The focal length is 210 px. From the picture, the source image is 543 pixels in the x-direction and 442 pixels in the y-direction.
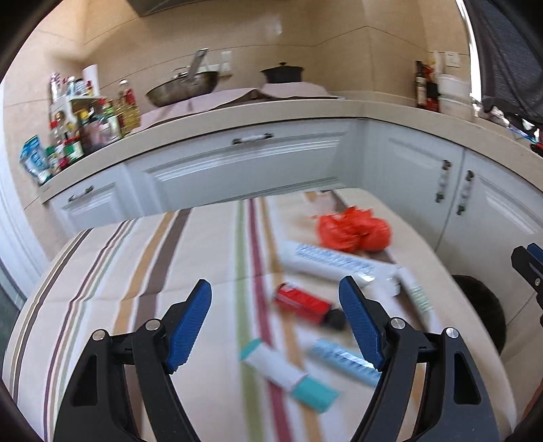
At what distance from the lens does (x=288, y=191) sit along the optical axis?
0.699 m

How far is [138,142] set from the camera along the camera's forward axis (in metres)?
0.452

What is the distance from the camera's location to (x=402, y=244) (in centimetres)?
24.8

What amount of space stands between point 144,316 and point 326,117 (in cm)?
68.3

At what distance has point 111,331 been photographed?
166 millimetres

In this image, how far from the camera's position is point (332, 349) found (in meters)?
0.138

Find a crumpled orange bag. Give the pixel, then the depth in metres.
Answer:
[353,229], 0.229 metres

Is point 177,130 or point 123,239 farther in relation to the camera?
point 177,130

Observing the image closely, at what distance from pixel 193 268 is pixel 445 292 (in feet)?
1.022

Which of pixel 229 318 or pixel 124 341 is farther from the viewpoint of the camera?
pixel 229 318

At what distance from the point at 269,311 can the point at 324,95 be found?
75.6 cm

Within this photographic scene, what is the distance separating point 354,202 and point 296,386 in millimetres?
313

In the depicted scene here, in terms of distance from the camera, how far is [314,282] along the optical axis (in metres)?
0.216

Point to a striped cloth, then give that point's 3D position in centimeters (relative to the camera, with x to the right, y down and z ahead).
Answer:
(142,258), at (-20.6, 4.6, 27.7)

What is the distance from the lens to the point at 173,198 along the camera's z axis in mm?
588

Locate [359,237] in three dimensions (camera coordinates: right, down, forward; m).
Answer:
(0.100, 0.010, 0.231)

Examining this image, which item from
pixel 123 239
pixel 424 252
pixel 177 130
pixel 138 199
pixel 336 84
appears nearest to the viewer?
pixel 424 252

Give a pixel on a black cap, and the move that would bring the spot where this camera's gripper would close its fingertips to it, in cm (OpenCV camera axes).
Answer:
[335,319], offset (5.2, 4.2, 2.8)

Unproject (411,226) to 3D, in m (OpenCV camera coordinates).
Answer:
(0.442, -0.008, 0.566)

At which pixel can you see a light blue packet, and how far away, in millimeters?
(343,360), 131 millimeters

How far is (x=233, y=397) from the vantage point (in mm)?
122
